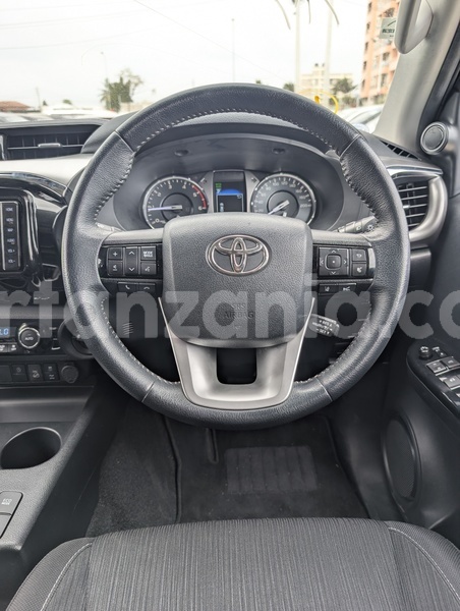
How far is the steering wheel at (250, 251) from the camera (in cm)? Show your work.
Endpoints: (60, 256), (410, 256)
Real size ≈ 40.5 cm
Size in the image = 410 - 60 = 350 px
Focal length ≈ 420 px
Distance = focal length · real size / size in the image = 420 · 40.5 / 350 = 48.6 cm
